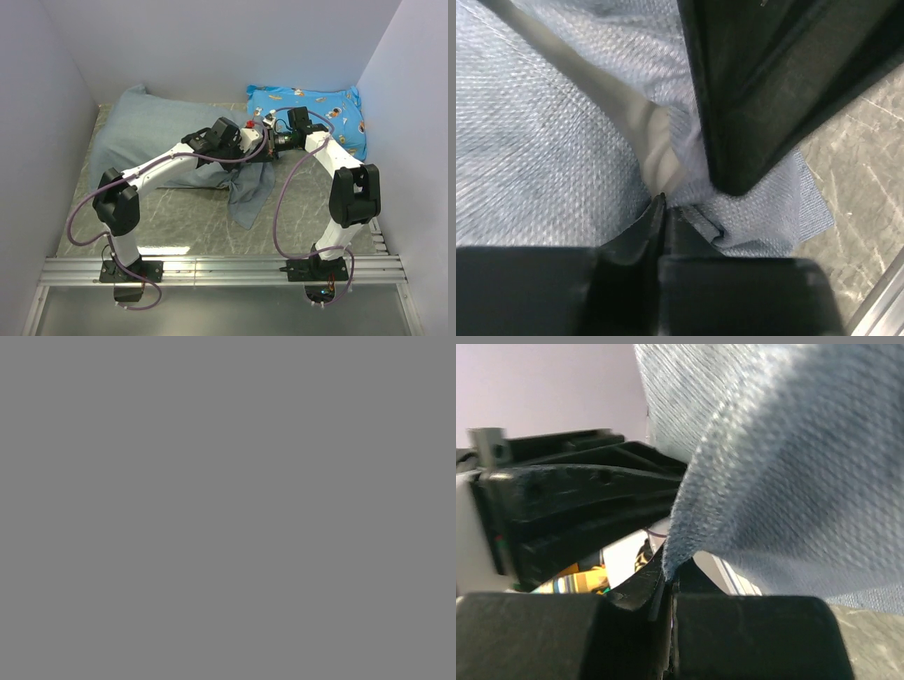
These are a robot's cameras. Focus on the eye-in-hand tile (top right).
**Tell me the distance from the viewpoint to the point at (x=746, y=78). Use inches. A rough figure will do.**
approx. 3 inches

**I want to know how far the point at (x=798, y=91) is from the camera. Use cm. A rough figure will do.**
approx. 8 centimeters

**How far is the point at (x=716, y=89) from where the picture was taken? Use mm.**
approx. 76 millimeters

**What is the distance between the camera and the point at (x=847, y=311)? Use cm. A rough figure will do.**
approx. 31 centimeters

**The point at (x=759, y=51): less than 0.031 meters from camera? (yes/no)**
no

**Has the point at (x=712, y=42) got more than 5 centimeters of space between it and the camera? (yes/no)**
yes

